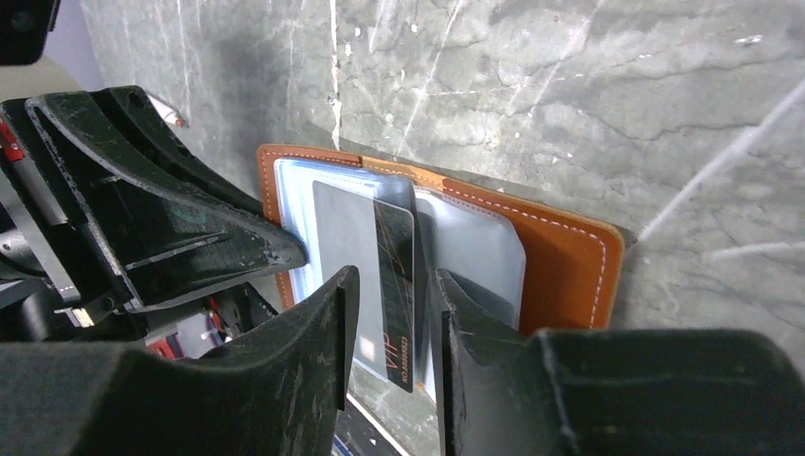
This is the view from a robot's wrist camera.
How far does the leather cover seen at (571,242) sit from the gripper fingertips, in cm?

The gap between the jaw tips and the leather cover seen at (571,242) is about 6.5 cm.

